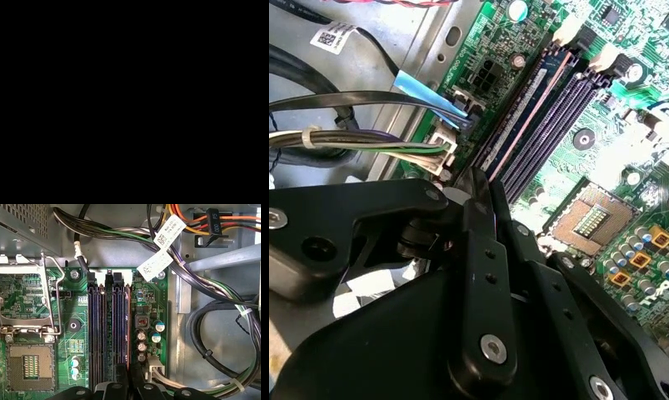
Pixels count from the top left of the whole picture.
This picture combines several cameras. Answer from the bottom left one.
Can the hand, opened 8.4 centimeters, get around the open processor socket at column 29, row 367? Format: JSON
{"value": true}
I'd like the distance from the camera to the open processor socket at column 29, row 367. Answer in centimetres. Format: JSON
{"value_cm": 19.2}
